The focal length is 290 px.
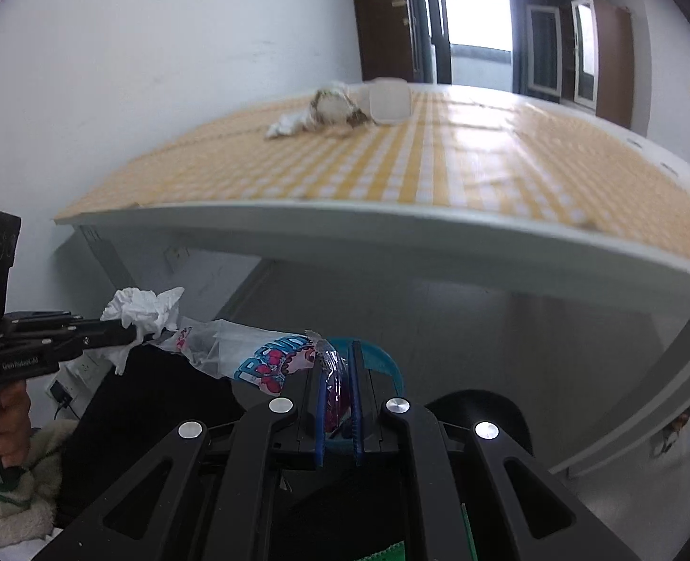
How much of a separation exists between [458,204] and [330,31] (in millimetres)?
2099

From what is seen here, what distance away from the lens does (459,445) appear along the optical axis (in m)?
0.069

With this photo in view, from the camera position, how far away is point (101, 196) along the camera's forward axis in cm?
33.6

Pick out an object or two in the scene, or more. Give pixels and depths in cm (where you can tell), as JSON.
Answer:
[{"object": "white plastic cup", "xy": [389, 101], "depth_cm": 33.3}, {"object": "clear snack wrapper", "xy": [254, 355]}]

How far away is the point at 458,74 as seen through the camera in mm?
2745

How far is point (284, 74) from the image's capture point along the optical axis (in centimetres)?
114.3

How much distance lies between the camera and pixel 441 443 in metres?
0.063

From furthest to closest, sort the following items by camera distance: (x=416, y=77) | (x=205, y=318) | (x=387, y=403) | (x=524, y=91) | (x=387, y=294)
(x=524, y=91)
(x=416, y=77)
(x=387, y=294)
(x=205, y=318)
(x=387, y=403)

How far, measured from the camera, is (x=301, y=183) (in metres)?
0.213

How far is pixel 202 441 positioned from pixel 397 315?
1.044 metres

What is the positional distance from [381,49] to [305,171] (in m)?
2.560

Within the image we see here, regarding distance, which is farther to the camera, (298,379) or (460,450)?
(298,379)

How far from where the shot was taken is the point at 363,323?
1.064 meters

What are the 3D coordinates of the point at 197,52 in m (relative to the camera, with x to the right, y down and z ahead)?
(-0.489, -0.768, 0.656)

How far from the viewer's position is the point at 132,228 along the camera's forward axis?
267 mm

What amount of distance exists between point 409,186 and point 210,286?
989 millimetres

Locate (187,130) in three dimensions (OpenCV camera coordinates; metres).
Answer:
(-0.503, -0.486, 0.746)

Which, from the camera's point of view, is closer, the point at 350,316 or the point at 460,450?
the point at 460,450
